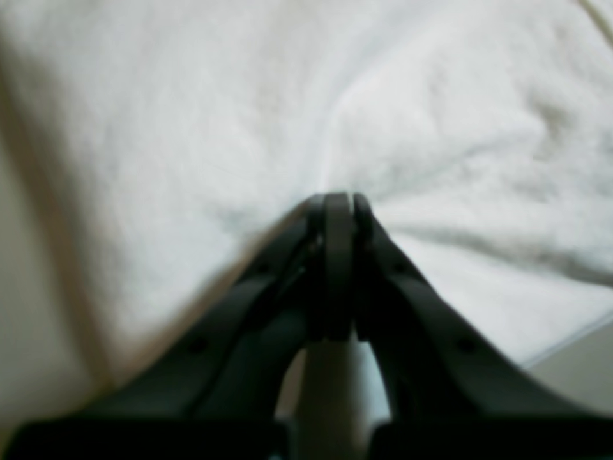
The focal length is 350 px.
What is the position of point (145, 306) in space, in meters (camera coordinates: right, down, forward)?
(-0.048, 0.023, 0.108)

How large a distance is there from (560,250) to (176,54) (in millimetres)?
154

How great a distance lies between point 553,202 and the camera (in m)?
0.129

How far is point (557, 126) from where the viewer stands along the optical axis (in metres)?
0.135

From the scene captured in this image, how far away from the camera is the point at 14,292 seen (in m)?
0.108

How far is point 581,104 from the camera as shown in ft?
0.441

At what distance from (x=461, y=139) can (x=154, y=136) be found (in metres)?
0.105

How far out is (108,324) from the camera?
107 millimetres

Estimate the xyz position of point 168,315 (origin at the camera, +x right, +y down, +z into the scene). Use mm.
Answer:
(-42, 26, 109)

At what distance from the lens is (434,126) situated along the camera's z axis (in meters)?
0.124

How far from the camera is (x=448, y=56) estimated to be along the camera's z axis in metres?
0.132

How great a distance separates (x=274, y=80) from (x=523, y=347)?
133 mm

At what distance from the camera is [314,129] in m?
0.118

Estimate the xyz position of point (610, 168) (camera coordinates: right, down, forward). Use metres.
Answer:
(0.127, -0.026, 0.133)

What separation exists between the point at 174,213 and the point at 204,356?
59mm

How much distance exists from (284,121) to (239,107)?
0.015 metres

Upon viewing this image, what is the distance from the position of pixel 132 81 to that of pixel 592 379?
0.680ft

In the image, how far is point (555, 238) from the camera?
0.125 metres
